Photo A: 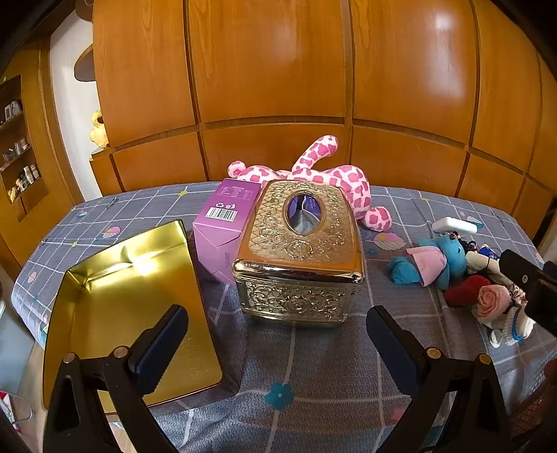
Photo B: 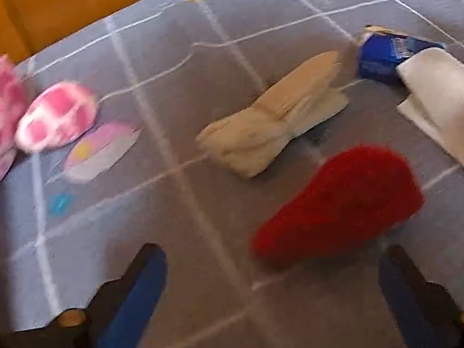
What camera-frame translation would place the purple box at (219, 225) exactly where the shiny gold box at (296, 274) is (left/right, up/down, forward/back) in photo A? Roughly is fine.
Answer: right: 0.08 m; down: 0.04 m; back: 0.05 m
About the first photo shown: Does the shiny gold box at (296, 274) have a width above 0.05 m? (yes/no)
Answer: yes
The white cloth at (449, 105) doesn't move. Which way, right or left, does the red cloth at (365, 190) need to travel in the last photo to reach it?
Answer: right
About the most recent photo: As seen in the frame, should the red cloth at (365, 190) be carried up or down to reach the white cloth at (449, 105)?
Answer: up
